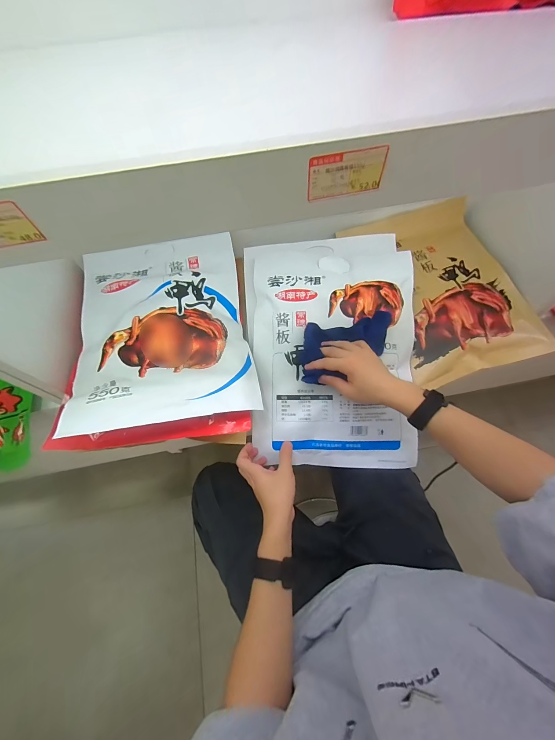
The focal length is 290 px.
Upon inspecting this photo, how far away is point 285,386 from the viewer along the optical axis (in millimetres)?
546

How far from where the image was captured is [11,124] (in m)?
0.480

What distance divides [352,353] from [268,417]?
0.197 meters

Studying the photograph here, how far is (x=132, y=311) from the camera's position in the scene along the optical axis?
562 millimetres

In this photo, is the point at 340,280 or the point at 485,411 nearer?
the point at 340,280

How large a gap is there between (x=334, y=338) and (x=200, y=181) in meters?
0.492

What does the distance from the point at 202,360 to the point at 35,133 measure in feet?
1.638

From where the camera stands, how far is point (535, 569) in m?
0.294

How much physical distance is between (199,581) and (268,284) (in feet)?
3.207

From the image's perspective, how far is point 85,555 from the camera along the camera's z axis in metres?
1.080

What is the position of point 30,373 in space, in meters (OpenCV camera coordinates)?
(-0.441, 0.007, 0.515)

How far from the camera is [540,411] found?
1.271m

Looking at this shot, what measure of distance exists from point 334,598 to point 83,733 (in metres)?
1.240

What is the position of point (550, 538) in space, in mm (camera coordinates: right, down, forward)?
(264, 163, 279)

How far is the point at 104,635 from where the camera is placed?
1.025 m

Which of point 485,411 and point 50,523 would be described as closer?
point 50,523

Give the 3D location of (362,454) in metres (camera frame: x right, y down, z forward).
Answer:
(0.161, 0.160, 0.547)

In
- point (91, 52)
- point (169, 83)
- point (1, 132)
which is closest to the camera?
point (1, 132)

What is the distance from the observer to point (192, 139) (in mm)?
666

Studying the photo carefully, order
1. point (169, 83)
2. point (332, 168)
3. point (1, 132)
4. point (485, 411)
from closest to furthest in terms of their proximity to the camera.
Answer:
point (332, 168) → point (1, 132) → point (169, 83) → point (485, 411)

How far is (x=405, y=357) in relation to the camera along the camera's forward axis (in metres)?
0.559

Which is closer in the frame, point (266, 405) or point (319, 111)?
point (266, 405)

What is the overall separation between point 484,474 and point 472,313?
0.342m
